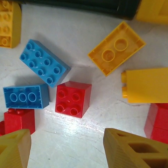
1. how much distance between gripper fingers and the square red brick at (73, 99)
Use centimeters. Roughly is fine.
6 centimetres
